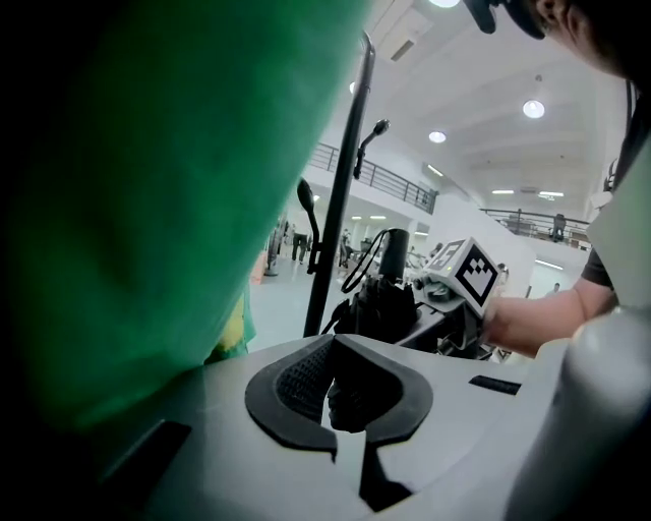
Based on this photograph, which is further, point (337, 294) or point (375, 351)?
point (337, 294)

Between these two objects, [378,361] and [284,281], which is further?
[284,281]

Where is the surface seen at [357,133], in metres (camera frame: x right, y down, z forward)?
(0.039, -0.167, 0.169)

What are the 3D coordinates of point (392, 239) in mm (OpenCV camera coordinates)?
(82, -26, 189)

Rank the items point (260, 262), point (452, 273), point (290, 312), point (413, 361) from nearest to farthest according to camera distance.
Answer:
point (413, 361)
point (452, 273)
point (290, 312)
point (260, 262)

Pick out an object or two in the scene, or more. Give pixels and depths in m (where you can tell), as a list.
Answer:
- coat rack (340,193): 0.181 m
- green garment (153,204)

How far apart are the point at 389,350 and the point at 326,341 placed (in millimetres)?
39

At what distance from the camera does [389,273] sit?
7.27 inches

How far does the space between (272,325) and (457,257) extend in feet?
6.009

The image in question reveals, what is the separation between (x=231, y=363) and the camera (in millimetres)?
64

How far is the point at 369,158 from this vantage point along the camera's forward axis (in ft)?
14.051

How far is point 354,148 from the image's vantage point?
0.173 meters

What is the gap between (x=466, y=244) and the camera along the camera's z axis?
0.138 metres

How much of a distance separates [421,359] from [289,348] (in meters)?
0.074

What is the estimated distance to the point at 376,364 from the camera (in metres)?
0.065

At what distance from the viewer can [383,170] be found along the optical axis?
14.771 ft

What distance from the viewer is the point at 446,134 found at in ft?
10.280

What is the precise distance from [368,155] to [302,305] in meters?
4.778
